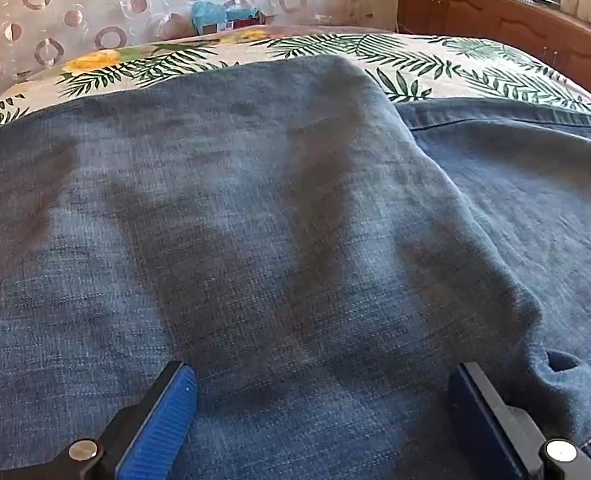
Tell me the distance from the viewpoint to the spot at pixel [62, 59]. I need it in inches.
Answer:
63 inches
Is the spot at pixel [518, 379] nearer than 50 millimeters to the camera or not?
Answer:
No
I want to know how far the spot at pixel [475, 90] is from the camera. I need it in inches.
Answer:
12 inches
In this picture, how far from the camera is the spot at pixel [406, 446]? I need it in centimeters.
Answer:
9 centimeters
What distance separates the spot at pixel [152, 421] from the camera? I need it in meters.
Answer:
0.08 meters
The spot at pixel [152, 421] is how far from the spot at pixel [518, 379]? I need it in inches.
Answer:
4 inches
